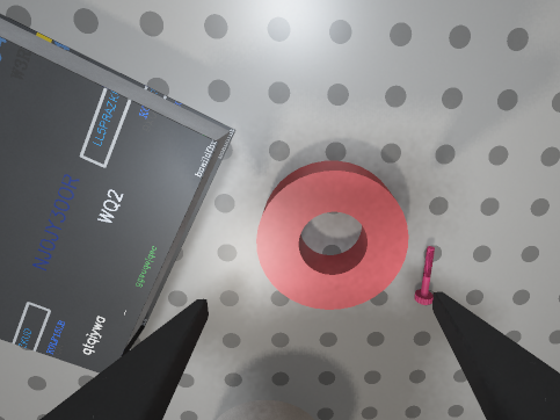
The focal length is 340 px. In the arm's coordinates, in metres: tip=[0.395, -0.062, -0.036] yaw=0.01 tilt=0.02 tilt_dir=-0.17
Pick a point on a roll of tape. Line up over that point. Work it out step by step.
Roll of tape: pixel (341, 269)
Spot straight below the gripper: (317, 229)
Error right in the picture ≈ 0.011 m
Error up in the picture ≈ -0.015 m
Picture right, in the arm's axes = (cos(yaw), sin(yaw)) = (cos(0.01), sin(0.01)) = (1.000, 0.010)
Picture up, in the arm's axes = (-sin(yaw), cos(yaw)) = (-0.010, 1.000)
Move = error right * picture right + error up * picture up = 0.011 * (1.000, 0.010) + (-0.015) * (-0.010, 1.000) = (0.011, -0.015) m
Goal = tip + move = (0.395, -0.062) + (0.011, -0.015) = (0.406, -0.077) m
Length of the move = sqrt(0.011^2 + (-0.015)^2) = 0.019 m
Lined up to begin with (within 0.02 m)? 0.019 < 0.02, so yes
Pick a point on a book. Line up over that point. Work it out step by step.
Book: pixel (67, 192)
Spot straight below the gripper: (317, 229)
Error right in the picture ≈ -0.096 m
Error up in the picture ≈ 0.034 m
Picture right, in the arm's axes = (cos(yaw), sin(yaw)) = (cos(0.01), sin(0.01)) = (1.000, 0.010)
Picture up, in the arm's axes = (-sin(yaw), cos(yaw)) = (-0.010, 1.000)
Move = error right * picture right + error up * picture up = -0.096 * (1.000, 0.010) + 0.034 * (-0.010, 1.000) = (-0.096, 0.033) m
Goal = tip + move = (0.395, -0.062) + (-0.096, 0.033) = (0.299, -0.029) m
Length of the move = sqrt((-0.096)^2 + 0.033^2) = 0.102 m
Lined up to begin with (within 0.02 m)? 0.102 >= 0.02, so no
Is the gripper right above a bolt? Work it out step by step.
Bolt: pixel (424, 291)
Spot straight below the gripper: (317, 229)
Error right in the picture ≈ 0.057 m
Error up in the picture ≈ -0.036 m
Picture right, in the arm's axes = (cos(yaw), sin(yaw)) = (cos(0.01), sin(0.01)) = (1.000, 0.010)
Picture up, in the arm's axes = (-sin(yaw), cos(yaw)) = (-0.010, 1.000)
Move = error right * picture right + error up * picture up = 0.057 * (1.000, 0.010) + (-0.036) * (-0.010, 1.000) = (0.057, -0.035) m
Goal = tip + move = (0.395, -0.062) + (0.057, -0.035) = (0.452, -0.097) m
Length of the move = sqrt(0.057^2 + (-0.035)^2) = 0.067 m
Lined up (within 0.02 m)? 0.067 >= 0.02, so no
